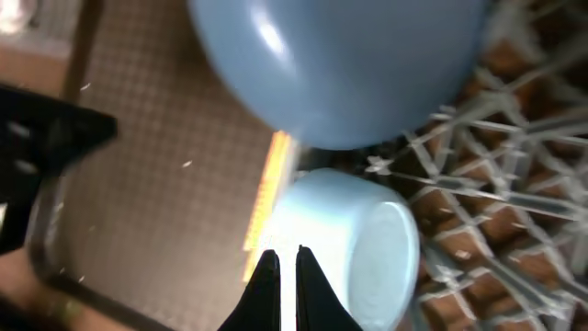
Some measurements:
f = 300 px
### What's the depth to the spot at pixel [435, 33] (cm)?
13.6

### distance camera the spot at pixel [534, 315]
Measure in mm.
226

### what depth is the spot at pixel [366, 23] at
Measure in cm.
12.7

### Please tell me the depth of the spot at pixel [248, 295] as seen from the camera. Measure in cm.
7.0

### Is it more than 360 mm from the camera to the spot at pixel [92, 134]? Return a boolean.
False

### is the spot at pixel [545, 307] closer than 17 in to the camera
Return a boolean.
True

